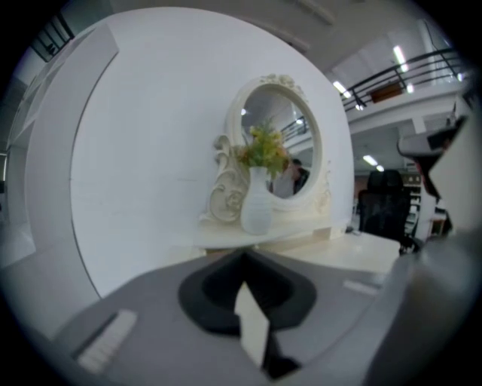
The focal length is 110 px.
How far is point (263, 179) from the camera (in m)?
0.33
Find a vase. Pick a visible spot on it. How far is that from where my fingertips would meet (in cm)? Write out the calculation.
Where the fingertips would meet: at (249, 245), depth ≈ 11.0 cm
Vase: at (257, 212), depth ≈ 30.8 cm
Ahead = object depth - fingertip depth = 30.8 - 11.0 = 19.8 cm
Right of the fingertips ≈ 3.4 cm
Down from the fingertips ≈ 0.0 cm
Total distance = sqrt(ahead^2 + right^2 + down^2) = sqrt(19.8^2 + 3.4^2 + 0.0^2) = 20.1 cm
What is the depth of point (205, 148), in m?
0.39
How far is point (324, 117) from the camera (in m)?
0.54
